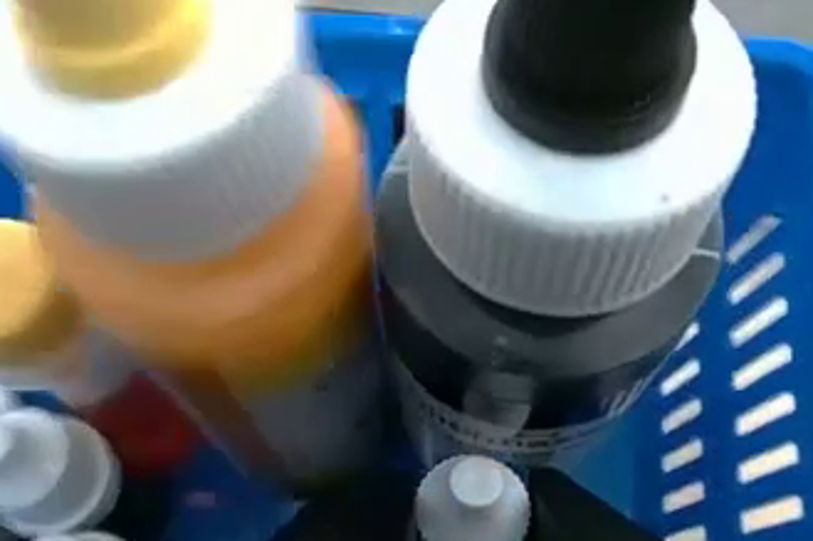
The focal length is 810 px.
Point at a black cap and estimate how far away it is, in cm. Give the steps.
Position in the image: (591, 50)
Edges: (485, 44), (695, 44)
Size in pixels = 695 - 485 = 210 px
True size: about 1.6 cm
Depth = focal length * true size / size in pixels = 810 * 1.6 / 210 = 6.2 cm
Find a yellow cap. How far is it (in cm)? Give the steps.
Position in the image: (112, 6)
Edges: (21, 17), (206, 17)
Size in pixels = 206 - 21 = 185 px
True size: about 1.4 cm
Depth = focal length * true size / size in pixels = 810 * 1.4 / 185 = 6.1 cm
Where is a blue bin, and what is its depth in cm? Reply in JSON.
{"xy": [745, 463], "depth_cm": 12.2}
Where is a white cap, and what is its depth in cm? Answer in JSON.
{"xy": [564, 230], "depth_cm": 6.3}
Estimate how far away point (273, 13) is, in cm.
6.6
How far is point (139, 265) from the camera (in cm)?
7.8
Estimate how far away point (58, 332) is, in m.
0.099
